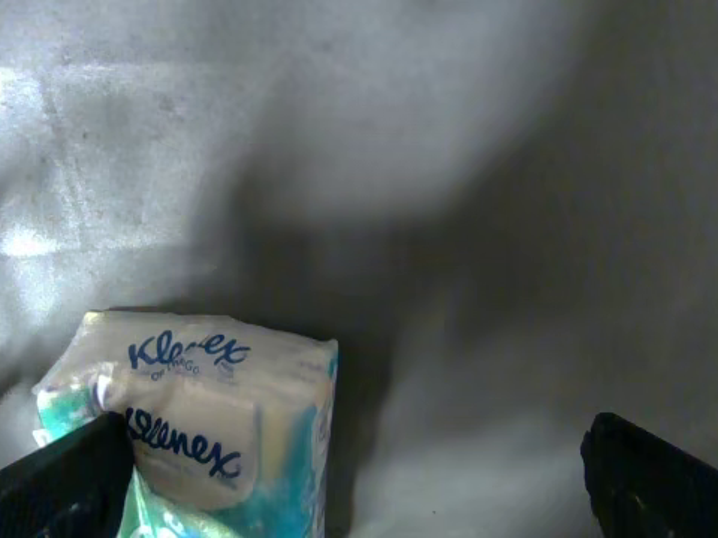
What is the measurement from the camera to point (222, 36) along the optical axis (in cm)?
7.6

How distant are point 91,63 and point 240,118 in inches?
0.96

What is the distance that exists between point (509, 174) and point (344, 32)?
0.04 m

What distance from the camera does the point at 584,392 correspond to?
0.11 meters

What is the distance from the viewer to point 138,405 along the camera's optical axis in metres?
0.09

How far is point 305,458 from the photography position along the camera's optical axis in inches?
3.45

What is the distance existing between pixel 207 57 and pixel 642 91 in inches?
2.89

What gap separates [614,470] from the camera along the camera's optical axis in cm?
8.0

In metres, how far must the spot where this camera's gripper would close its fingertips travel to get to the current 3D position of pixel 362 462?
0.03

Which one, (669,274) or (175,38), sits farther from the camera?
(669,274)

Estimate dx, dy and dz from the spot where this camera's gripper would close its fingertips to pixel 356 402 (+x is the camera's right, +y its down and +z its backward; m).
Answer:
(0.002, -0.004, -0.014)

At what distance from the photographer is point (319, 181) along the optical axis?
87 mm

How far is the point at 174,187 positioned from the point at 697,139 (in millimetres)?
94

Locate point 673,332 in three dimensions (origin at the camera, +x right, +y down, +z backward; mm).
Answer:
(69, 14, -106)

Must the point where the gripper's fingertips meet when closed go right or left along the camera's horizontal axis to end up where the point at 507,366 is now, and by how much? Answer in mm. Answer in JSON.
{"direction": "right", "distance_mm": 35}

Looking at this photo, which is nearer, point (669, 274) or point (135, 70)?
point (135, 70)

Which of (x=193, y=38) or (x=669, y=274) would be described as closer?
(x=193, y=38)

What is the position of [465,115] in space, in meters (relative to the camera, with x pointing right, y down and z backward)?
(0.018, -0.026, -0.083)

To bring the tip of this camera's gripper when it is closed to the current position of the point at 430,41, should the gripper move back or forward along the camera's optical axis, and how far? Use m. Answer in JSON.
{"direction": "back", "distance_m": 0.017}

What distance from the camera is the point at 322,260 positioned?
0.308 feet

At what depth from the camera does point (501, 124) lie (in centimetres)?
8.4

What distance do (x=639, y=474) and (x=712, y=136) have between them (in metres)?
0.06

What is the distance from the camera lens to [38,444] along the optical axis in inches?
4.27

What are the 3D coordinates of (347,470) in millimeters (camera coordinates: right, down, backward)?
(-3, 49, -118)
